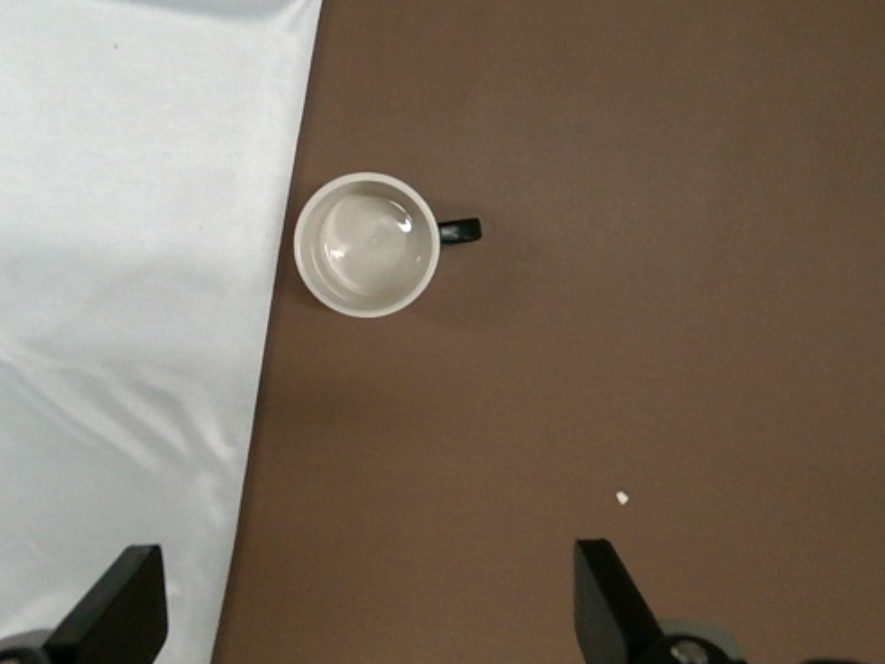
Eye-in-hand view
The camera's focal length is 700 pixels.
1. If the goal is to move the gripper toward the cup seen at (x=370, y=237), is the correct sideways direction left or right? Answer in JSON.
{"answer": "left"}
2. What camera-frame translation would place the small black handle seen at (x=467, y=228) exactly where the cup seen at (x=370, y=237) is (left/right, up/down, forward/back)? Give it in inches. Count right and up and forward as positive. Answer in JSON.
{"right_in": -2.8, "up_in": 0.0, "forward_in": 2.6}
